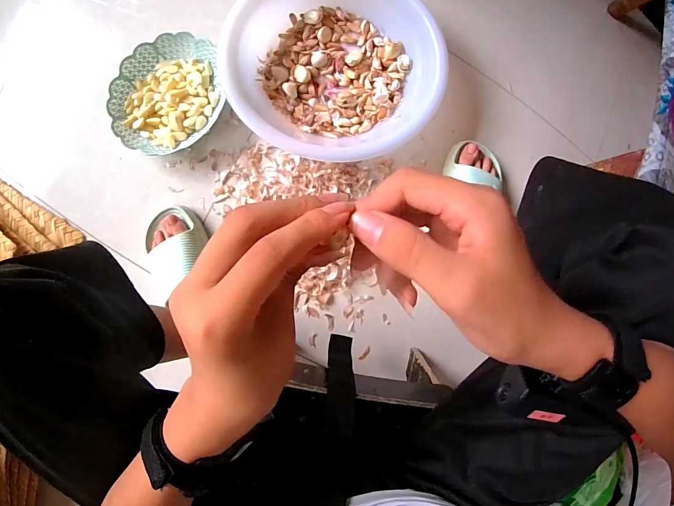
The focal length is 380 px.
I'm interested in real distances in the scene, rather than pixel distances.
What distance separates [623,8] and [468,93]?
0.54 metres

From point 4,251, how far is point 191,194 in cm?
36.1

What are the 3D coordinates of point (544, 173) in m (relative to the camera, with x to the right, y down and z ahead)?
(0.232, -0.088, 0.373)

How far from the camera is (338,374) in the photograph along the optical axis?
0.43 metres

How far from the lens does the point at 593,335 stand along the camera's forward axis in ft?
0.49

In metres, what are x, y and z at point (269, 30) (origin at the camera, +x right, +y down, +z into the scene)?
(-0.110, -0.368, 0.545)

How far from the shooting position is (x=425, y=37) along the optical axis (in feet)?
1.66

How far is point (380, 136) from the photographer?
1.801 ft

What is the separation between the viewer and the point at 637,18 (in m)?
0.60

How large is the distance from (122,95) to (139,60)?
66 millimetres

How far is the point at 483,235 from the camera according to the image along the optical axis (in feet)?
0.46

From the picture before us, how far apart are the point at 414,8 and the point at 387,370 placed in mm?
601

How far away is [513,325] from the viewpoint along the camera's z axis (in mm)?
142

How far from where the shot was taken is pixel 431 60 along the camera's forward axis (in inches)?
20.51

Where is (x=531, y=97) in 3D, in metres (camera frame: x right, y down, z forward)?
(0.374, -0.297, 0.616)

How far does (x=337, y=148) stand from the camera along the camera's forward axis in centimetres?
54.4

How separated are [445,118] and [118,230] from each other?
59.7 centimetres

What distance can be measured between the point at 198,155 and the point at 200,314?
0.51m
